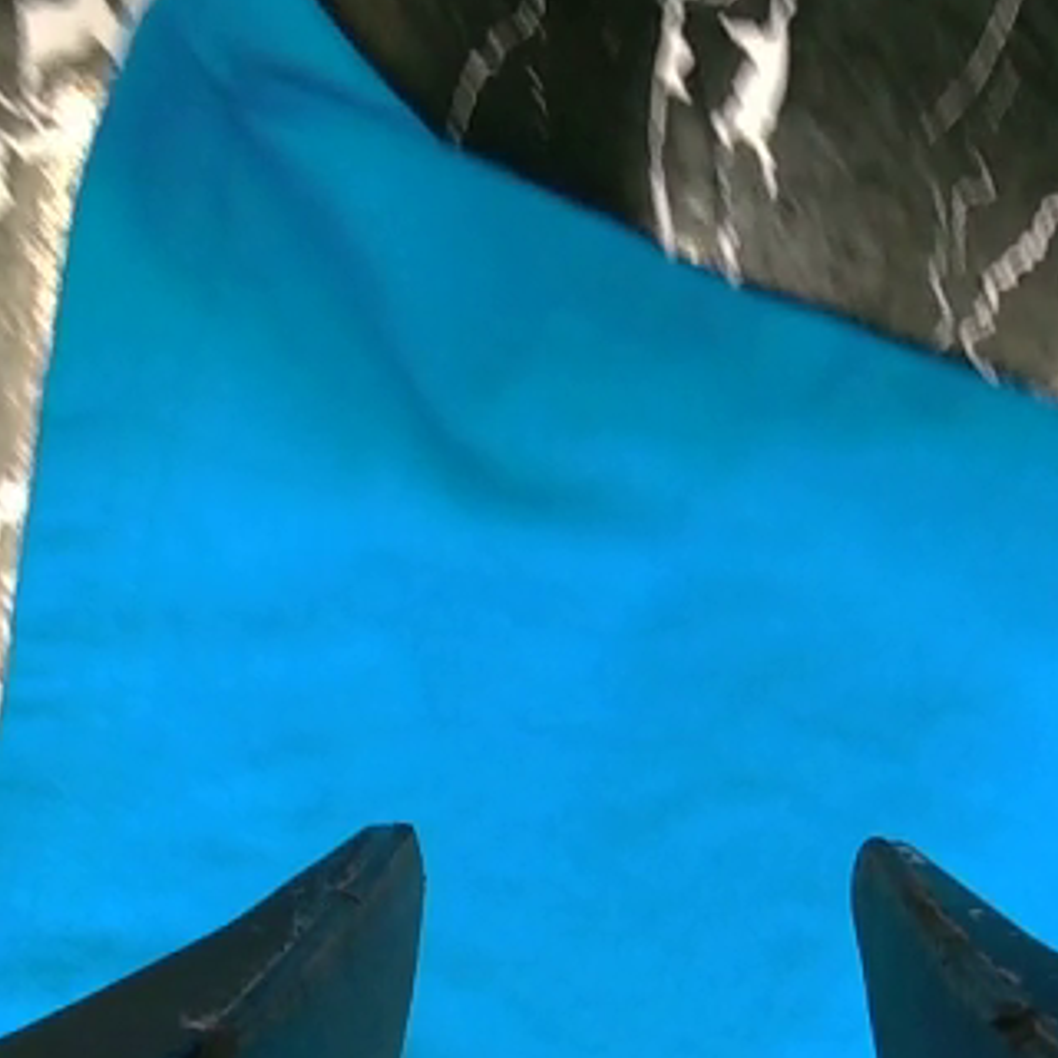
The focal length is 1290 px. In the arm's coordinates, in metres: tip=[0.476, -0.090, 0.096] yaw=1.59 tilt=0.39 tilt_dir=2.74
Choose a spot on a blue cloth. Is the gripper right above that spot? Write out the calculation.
Blue cloth: pixel (530, 540)
Spot straight below the gripper: (566, 583)
Error right in the image: about -0.006 m
Error up in the image: about 0.008 m
Image right, in the arm's axes = (cos(yaw), sin(yaw)) = (cos(1.59), sin(1.59)) = (-0.019, 1.000)
Image up, in the arm's axes = (-sin(yaw), cos(yaw)) = (-1.000, -0.019)
Move = error right * image right + error up * image up = -0.006 * (-0.019, 1.000) + 0.008 * (-1.000, -0.019) = (-0.008, -0.006) m
New position = tip + move = (0.476, -0.090) + (-0.008, -0.006) = (0.468, -0.096) m
Length of the move = sqrt((-0.008)^2 + (-0.006)^2) = 0.010 m
Lined up (within 0.02 m)? 0.010 < 0.02, so yes
